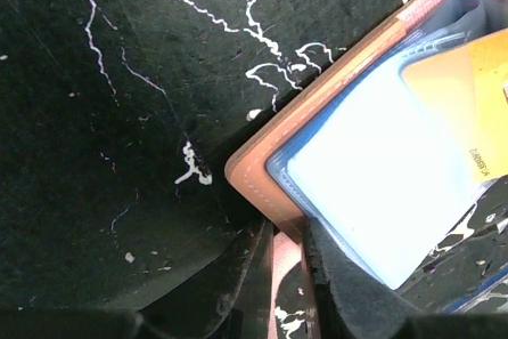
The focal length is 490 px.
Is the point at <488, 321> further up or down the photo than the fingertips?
In the photo, the point at <488, 321> appears further down.
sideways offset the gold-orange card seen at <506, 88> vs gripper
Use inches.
Approximately 2.5 inches right.
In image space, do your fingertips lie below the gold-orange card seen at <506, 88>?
Yes.
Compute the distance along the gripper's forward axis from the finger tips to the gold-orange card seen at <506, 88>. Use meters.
0.023 meters more.
